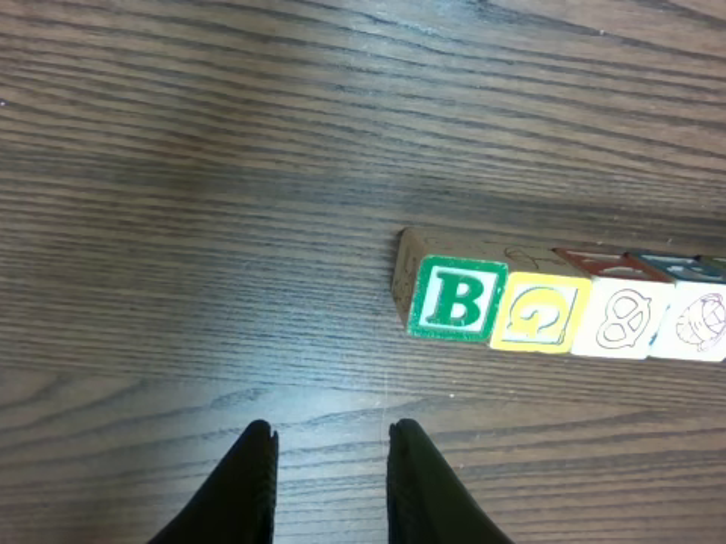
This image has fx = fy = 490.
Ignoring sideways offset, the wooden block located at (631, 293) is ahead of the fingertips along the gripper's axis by 3.0 in.
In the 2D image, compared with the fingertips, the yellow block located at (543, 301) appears higher.
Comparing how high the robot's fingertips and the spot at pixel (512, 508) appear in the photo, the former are higher.
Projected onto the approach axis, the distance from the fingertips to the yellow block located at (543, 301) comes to 2.9 in.
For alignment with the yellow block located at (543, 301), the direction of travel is right.
